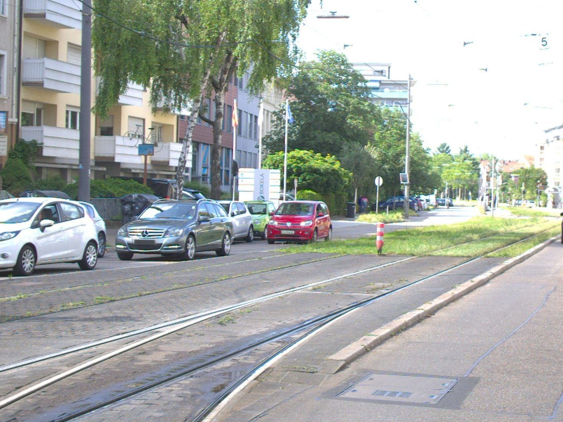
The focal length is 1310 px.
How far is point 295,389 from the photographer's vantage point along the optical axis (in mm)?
10254

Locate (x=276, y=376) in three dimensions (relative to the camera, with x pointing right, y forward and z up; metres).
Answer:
(-0.05, 10.83, -1.36)

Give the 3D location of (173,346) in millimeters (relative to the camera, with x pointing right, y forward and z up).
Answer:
(-1051, 12719, -1306)

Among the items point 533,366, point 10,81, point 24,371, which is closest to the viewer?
point 24,371

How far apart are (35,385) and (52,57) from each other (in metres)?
45.5

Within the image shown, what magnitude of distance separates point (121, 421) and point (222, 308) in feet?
27.4

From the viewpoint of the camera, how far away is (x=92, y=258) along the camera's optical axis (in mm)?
26030

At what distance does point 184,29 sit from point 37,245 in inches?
856

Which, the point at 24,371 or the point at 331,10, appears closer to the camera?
the point at 24,371

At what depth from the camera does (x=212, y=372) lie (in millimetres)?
10780

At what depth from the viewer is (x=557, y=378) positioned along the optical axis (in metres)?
11.4

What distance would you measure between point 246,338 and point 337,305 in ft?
14.0

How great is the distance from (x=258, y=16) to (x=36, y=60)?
16.7 m

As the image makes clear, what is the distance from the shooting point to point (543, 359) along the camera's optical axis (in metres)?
12.5

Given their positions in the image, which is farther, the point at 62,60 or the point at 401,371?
the point at 62,60

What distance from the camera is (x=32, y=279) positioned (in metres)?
21.4

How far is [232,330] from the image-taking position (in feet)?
46.9

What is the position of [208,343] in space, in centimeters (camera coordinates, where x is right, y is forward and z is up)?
(-72, 1296, -130)

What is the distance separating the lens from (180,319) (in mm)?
15277

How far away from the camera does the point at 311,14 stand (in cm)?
4754

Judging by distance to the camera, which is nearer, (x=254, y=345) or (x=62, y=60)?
(x=254, y=345)

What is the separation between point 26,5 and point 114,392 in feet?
150

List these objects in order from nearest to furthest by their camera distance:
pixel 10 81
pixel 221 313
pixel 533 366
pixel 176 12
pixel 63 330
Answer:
pixel 533 366 → pixel 63 330 → pixel 221 313 → pixel 176 12 → pixel 10 81
